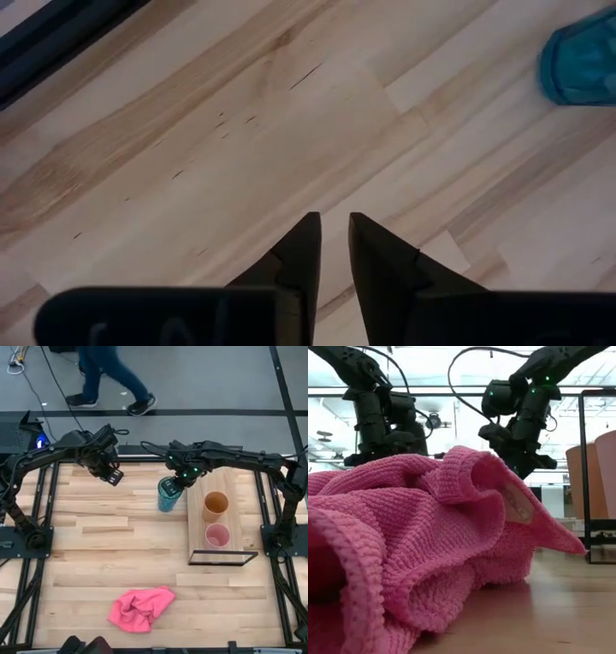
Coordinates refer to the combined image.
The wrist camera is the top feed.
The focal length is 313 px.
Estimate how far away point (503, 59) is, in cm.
22.8
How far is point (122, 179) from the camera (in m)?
0.205
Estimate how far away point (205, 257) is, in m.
0.222
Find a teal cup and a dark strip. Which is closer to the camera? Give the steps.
Teal cup: at (580, 65), depth ≈ 20.7 cm
Dark strip: at (58, 43), depth ≈ 17.5 cm
Depths: 17.5 < 20.7
Answer: dark strip
